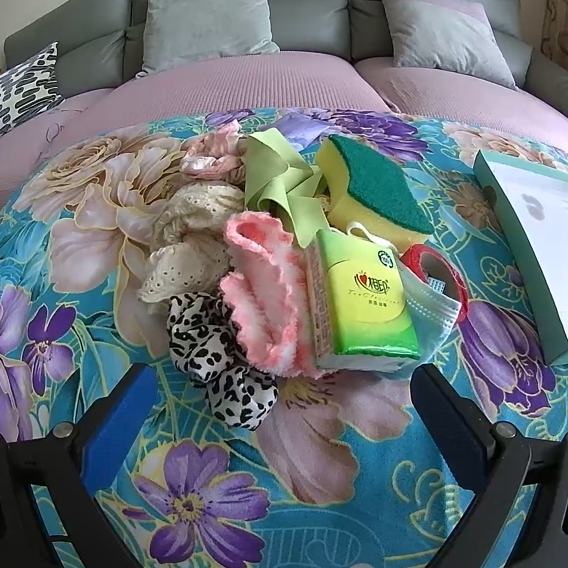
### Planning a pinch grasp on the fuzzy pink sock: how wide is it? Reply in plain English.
The estimated width of the fuzzy pink sock is 36 millimetres.

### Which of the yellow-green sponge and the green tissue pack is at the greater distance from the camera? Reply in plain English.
Depth comparison of the yellow-green sponge and the green tissue pack: the farther is the yellow-green sponge.

